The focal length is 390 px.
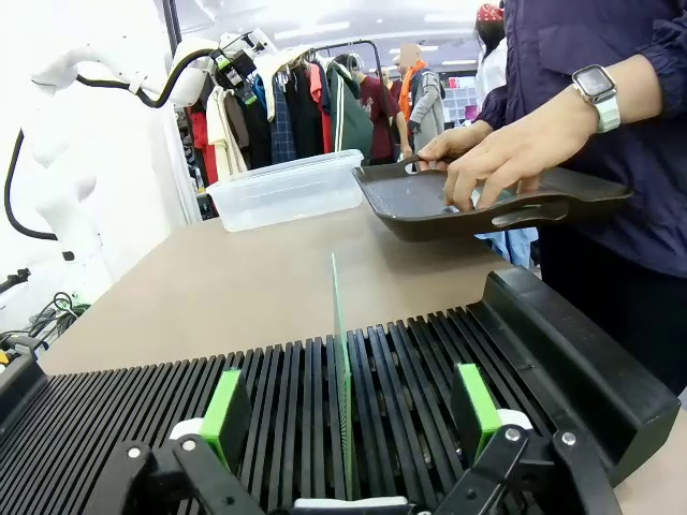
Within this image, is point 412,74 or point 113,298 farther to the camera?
point 412,74

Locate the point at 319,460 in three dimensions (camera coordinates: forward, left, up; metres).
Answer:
(0.174, 0.012, -0.096)

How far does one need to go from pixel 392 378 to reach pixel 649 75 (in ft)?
1.227

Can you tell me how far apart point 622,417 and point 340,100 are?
6.105 ft

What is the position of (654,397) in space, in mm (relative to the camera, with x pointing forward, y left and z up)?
(130, -143, -61)

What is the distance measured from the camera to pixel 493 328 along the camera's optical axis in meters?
0.254

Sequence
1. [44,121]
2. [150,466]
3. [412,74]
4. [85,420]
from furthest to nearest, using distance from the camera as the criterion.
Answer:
[412,74], [44,121], [85,420], [150,466]

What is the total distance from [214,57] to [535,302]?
0.744 meters

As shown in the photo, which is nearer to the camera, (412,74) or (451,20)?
(412,74)

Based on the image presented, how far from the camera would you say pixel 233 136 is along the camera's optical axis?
184.8cm

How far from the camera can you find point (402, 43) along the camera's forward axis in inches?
247.32

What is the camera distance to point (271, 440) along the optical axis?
0.199 m

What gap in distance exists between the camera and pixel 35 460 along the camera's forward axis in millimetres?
179

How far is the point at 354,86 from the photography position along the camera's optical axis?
6.069ft

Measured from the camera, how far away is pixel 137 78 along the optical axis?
0.784 meters

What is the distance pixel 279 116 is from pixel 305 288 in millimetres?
1577

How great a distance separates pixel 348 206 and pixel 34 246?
4.173 ft

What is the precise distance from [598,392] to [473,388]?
8.6 cm

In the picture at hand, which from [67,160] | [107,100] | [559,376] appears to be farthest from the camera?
[107,100]

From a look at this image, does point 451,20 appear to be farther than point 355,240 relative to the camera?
Yes

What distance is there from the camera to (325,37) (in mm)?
5263

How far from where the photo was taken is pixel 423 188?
0.579 metres

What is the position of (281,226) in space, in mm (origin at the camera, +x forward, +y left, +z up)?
(746, 122, 75)
